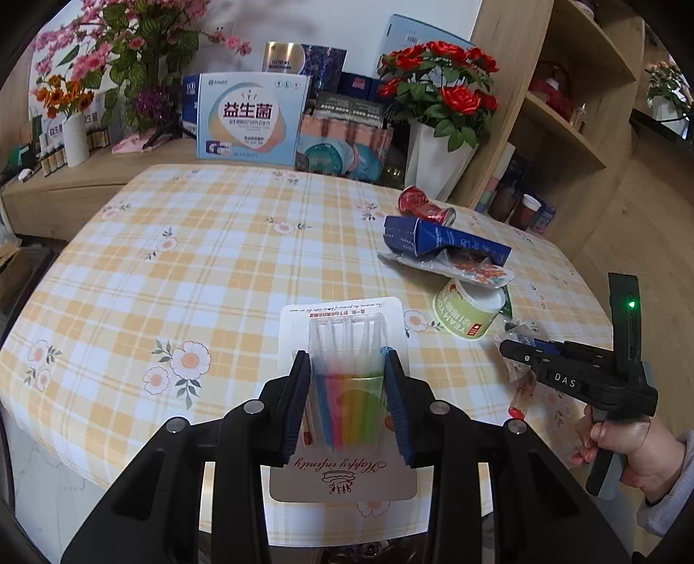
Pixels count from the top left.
Which would the camera see as farther away: point x=230, y=263 or point x=223, y=429? Answer in JSON. -> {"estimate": "point x=230, y=263"}
Need depth of point x=285, y=232 from the camera. (Unit: cm) Answer in JSON. -> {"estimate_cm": 36.2}
What depth would a depth sensor at the camera report for point x=157, y=337 in cm? Answer in JSON. -> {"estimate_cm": 20.8}
How far is point x=563, y=202 from where the picture was taken in cm? Answer in JSON. -> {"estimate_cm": 65.7}
